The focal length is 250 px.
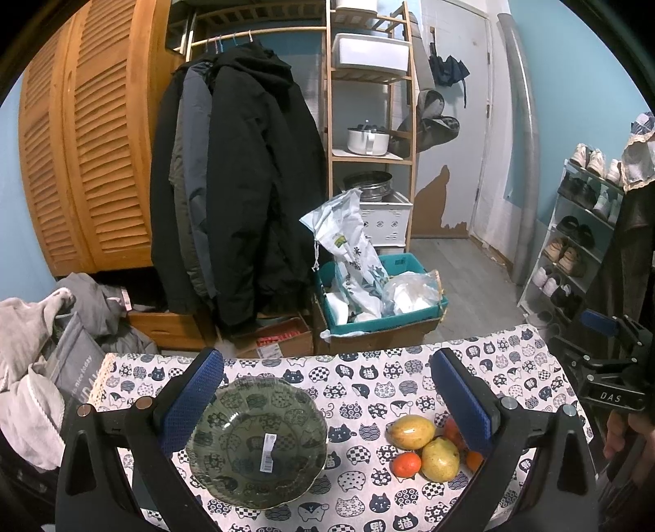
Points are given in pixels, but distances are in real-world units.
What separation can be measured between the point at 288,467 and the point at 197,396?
358mm

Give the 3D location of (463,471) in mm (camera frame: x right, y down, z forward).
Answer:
(241, 342, 288)

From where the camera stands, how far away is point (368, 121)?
92.3 centimetres

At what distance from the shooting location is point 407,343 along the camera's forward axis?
731 millimetres

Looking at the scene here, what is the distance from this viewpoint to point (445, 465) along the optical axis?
26.5cm

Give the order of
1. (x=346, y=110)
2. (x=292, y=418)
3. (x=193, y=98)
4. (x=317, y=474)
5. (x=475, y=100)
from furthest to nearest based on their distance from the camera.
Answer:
(x=475, y=100) → (x=346, y=110) → (x=193, y=98) → (x=292, y=418) → (x=317, y=474)

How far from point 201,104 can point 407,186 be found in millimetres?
990

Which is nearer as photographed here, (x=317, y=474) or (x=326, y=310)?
(x=317, y=474)

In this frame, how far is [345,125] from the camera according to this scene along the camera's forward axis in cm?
92.6

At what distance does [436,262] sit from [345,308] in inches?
43.91

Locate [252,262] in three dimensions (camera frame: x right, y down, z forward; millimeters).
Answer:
(-192, -37, 639)

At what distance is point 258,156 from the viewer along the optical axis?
0.532m

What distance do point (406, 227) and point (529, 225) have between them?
104.8cm

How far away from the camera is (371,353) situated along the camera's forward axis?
502mm

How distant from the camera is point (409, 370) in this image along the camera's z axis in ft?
1.558

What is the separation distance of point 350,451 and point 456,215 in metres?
1.909

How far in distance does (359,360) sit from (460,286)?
1133 mm

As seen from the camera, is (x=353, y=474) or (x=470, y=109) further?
(x=470, y=109)

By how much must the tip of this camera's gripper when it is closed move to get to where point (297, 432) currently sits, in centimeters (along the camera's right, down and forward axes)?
(-4.9, 23.7, 24.4)

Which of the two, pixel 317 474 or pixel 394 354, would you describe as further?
pixel 394 354

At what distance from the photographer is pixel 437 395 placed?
1.422 ft

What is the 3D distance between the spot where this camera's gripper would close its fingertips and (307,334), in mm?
736

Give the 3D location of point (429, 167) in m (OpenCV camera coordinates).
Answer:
(0.721, -0.760, 1.530)

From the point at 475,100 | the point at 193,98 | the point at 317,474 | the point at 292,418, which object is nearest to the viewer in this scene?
the point at 317,474

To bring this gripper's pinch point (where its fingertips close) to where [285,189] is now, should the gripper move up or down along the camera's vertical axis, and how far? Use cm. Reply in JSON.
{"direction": "up", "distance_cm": 25.3}

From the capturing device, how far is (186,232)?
1.807 feet

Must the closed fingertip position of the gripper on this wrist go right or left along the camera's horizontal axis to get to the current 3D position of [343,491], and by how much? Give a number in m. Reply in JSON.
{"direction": "right", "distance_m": 0.027}
